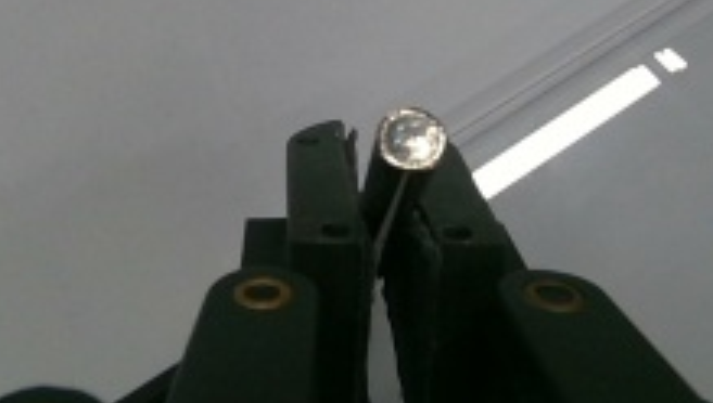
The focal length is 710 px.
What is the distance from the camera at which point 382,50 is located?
148 millimetres

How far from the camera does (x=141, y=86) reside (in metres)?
0.142

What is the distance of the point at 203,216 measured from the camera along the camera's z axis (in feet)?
0.440

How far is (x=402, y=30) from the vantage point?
0.150 m

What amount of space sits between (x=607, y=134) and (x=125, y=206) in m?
0.096

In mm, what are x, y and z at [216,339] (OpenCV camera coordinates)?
(-13, 13, 65)

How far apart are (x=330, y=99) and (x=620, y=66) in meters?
0.061

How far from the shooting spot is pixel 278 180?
0.451 feet

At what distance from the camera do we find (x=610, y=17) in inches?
6.06

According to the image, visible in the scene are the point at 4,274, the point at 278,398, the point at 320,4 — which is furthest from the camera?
the point at 320,4

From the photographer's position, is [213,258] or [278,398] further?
[213,258]

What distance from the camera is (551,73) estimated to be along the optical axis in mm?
149

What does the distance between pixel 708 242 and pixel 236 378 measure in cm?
10.9

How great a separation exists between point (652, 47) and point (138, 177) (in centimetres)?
11.0

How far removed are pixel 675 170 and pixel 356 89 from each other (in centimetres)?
6.4

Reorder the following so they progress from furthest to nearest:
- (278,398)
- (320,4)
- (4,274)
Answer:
1. (320,4)
2. (4,274)
3. (278,398)

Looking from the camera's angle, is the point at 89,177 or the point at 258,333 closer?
the point at 258,333

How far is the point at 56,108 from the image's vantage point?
139mm

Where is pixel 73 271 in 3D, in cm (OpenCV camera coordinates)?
(-5.3, 1.3, 12.9)

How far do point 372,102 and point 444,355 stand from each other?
2.93 inches

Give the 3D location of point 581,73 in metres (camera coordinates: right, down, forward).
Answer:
(0.046, -0.027, 0.149)

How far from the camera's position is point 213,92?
143 mm
